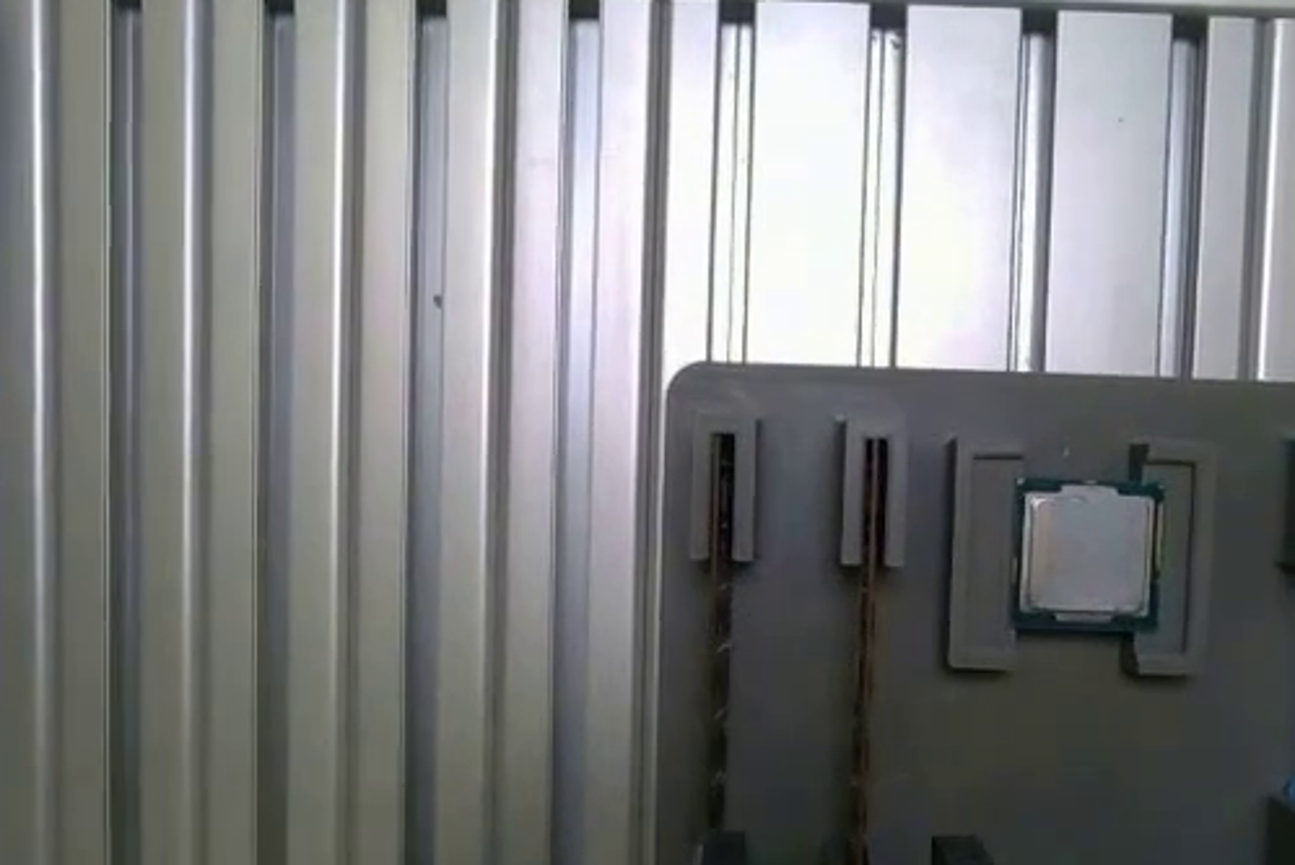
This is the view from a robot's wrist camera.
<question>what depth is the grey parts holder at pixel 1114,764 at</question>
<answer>26.6 centimetres</answer>
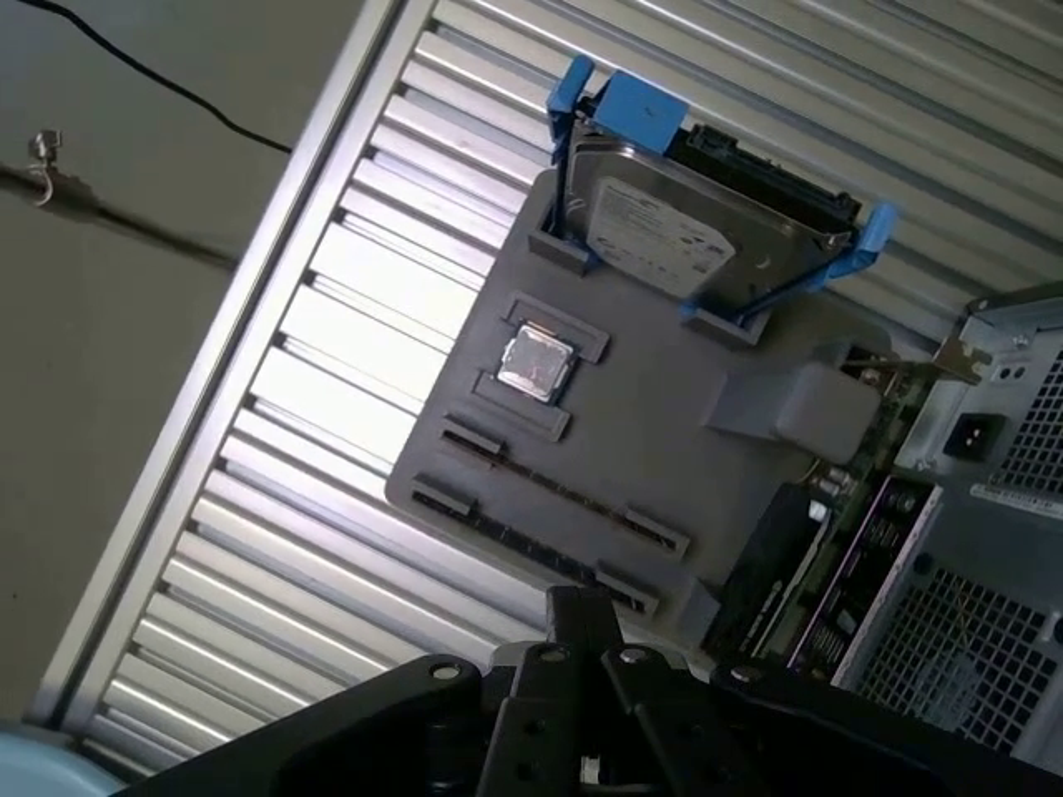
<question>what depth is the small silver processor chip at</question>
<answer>34.9 centimetres</answer>
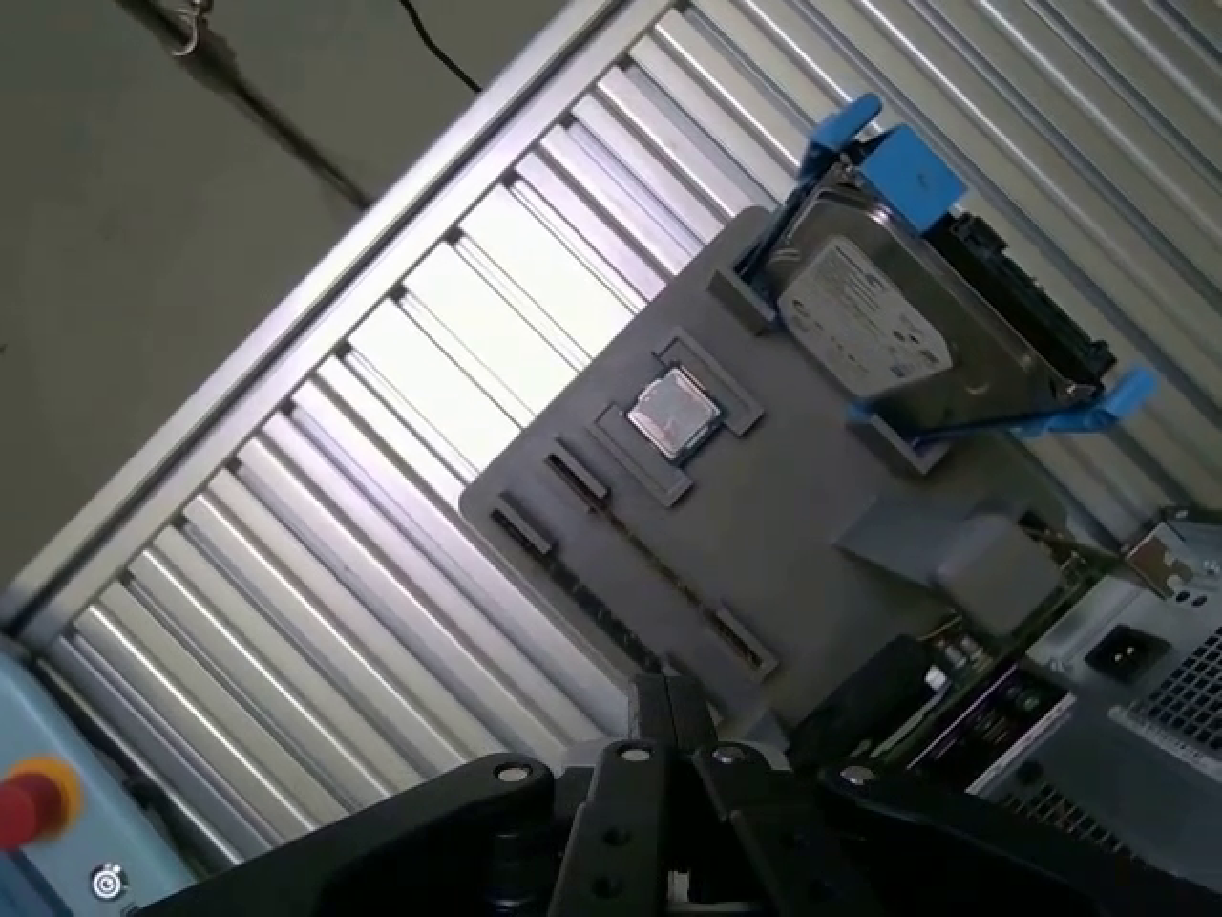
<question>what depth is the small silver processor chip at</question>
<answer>34.8 centimetres</answer>
